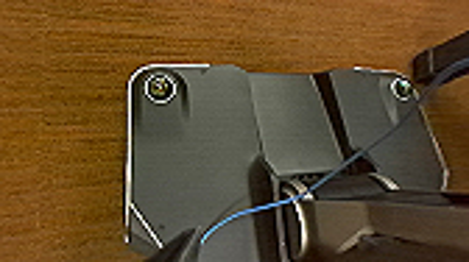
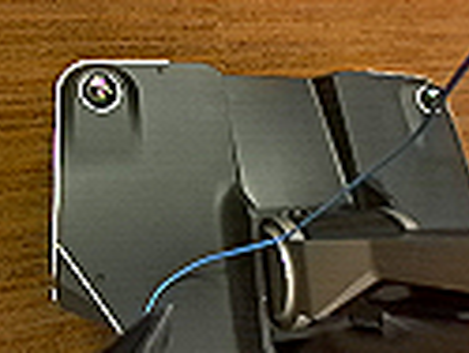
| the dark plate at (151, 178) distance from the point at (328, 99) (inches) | 12.7 |
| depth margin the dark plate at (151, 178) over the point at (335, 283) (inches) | 4.0 |
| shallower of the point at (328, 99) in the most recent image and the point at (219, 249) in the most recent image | point at (219, 249) in the most recent image |
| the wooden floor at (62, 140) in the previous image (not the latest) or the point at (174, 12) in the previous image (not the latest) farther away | point at (174, 12) in the previous image (not the latest) |
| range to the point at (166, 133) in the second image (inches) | 17.5 |
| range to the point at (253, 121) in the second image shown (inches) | 20.9 |
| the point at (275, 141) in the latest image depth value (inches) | 20.9 |
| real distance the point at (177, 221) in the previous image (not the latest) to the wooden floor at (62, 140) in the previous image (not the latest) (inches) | 17.7 |
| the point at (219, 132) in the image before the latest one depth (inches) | 17.7 |
